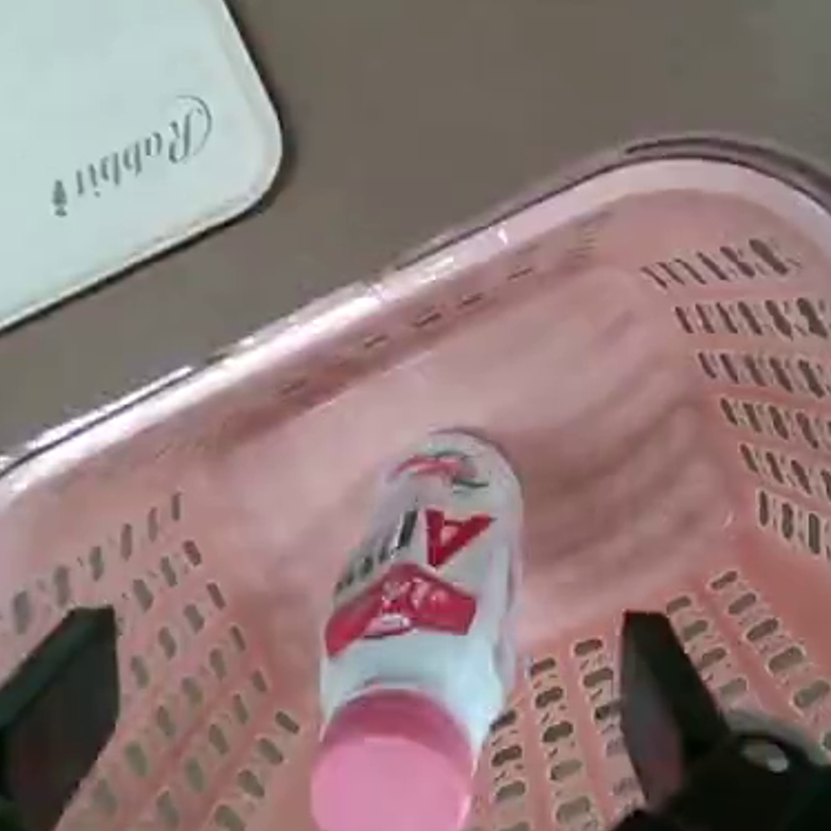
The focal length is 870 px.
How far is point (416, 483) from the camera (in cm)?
31.4
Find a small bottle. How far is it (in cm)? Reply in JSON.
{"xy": [421, 632], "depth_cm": 19.9}
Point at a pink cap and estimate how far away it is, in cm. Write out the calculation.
Location: (389, 787)
Edges: (312, 778), (472, 778)
Apparent size = 472 − 312 = 160 px
Actual size ≈ 3.1 cm
Depth = focal length × actual size ÷ apparent size = 870 × 3.1 ÷ 160 = 16.9 cm
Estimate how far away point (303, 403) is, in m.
0.397
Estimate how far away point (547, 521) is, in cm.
39.4
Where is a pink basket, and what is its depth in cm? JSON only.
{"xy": [696, 338], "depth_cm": 35.9}
